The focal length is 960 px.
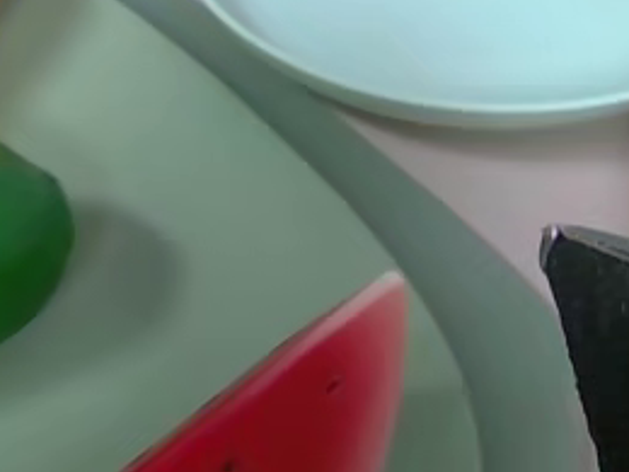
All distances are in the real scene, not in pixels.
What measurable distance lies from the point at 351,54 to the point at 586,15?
68 millimetres

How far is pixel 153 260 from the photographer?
0.243 metres

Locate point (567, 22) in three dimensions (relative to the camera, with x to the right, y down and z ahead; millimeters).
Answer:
(71, -62, 290)

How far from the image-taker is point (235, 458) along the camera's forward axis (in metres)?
0.160

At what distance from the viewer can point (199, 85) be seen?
277 mm

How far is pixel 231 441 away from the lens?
15.9 cm

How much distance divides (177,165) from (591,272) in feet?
0.574

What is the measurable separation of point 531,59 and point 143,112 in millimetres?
110

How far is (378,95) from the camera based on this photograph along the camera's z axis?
0.260 metres

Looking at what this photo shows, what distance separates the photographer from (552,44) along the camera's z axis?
284 millimetres

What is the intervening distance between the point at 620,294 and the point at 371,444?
96mm

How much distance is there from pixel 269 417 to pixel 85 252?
3.88 inches

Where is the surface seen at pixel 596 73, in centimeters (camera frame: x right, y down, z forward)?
(7.4, -4.4, 27.2)

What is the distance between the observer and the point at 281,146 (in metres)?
0.265

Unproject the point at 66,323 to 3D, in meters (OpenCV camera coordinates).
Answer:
(-0.062, 0.022, 0.232)

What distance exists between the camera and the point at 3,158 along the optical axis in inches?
8.43

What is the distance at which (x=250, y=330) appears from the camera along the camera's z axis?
0.232m

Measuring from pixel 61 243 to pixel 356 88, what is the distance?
9.2 centimetres
